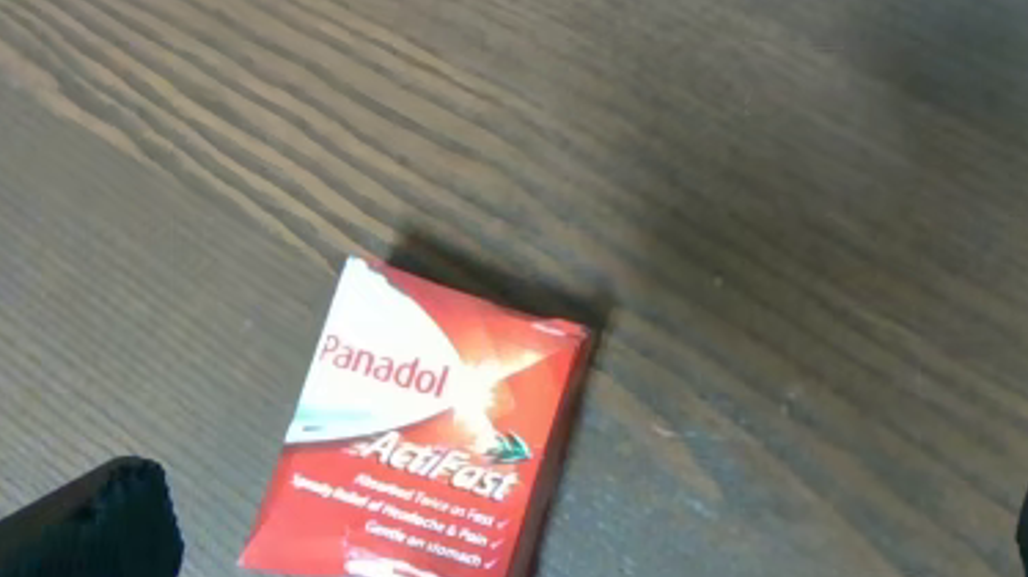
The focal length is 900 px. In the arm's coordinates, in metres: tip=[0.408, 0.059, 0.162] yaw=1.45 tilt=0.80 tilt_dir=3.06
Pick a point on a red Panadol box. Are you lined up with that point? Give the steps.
Red Panadol box: pixel (413, 482)
Going straight down, the gripper lands at: (600, 504)
Gap right in the image ≈ -0.047 m
Gap up in the image ≈ 0.005 m
Image right, in the arm's axes = (cos(yaw), sin(yaw)) = (cos(1.45), sin(1.45)) = (0.121, 0.993)
Image up, in the arm's axes = (-sin(yaw), cos(yaw)) = (-0.993, 0.121)
Move = gap right × image right + gap up × image up = -0.047 × (0.121, 0.993) + 0.005 × (-0.993, 0.121) = (-0.011, -0.046) m
Goal = tip + move = (0.408, 0.059) + (-0.011, -0.046) = (0.397, 0.013) m
Length of the move = √((-0.011)² + (-0.046)²) = 0.047 m
Lined up (within 0.02 m)? 0.047 ≥ 0.02, so no
